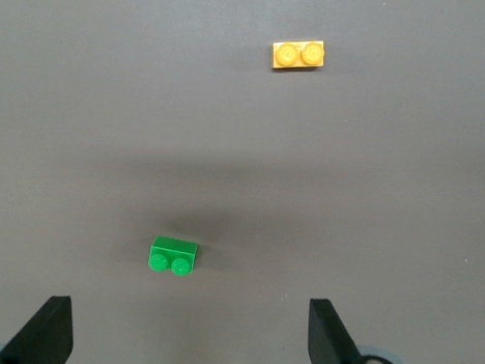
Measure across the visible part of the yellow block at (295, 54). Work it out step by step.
Real span ≈ 6.3 cm
Edge pixels: (272, 55), (324, 54)
Span in pixels = √((324 - 272)² + (55 - 54)²) = 52 px
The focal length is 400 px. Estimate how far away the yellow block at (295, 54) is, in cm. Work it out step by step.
Distance = focal length · real span / span in pixels = 400 · 6.3 / 52 = 48.5 cm
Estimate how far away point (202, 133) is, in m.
0.561
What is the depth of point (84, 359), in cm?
64.5
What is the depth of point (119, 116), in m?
0.561
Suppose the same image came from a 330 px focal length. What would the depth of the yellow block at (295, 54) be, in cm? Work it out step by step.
Distance = focal length · real span / span in pixels = 330 · 6.3 / 52 = 40.0 cm
